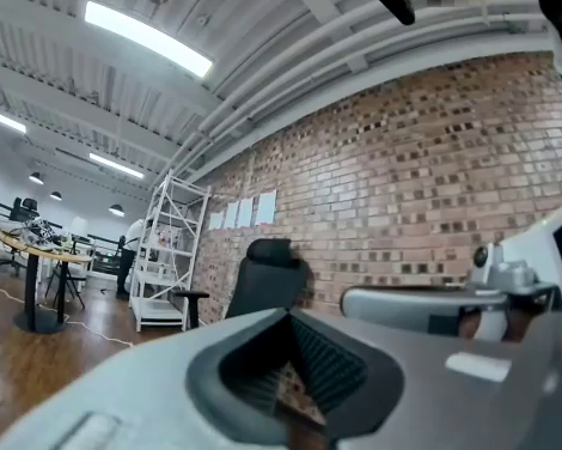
The distance from the camera to point column 266, row 239 comes out to 1.18 meters.
Measured from the camera, point column 213, row 318 is 1.56 meters away.
The depth at point column 182, row 149 is 2.35 meters.
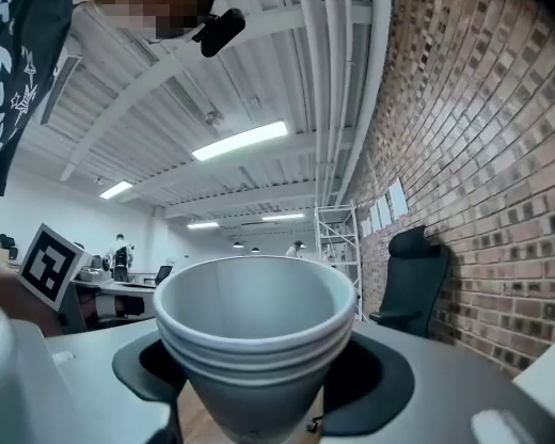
The distance from the camera to point column 380, row 267 comes out to 1.49 meters.
Measured from the camera, point column 184, row 173 is 2.56 meters away.
The depth at point column 350, row 99 is 1.61 meters.
